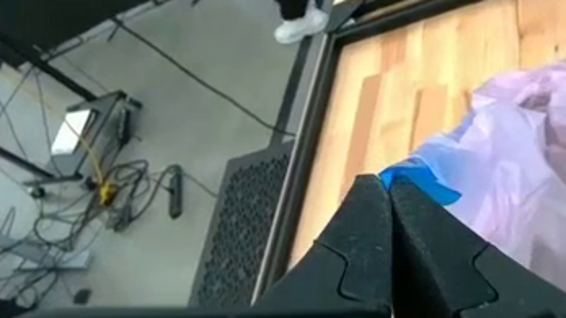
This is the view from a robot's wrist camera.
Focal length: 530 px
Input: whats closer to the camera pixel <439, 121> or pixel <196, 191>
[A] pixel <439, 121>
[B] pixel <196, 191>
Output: A
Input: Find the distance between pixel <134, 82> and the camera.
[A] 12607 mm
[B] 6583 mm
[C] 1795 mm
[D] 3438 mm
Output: D
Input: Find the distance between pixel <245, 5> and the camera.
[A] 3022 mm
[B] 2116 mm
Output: A
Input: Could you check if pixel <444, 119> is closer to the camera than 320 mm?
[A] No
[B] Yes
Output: A
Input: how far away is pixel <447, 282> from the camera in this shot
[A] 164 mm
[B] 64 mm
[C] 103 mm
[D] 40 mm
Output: B
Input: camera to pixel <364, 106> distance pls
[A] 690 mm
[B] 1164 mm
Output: A
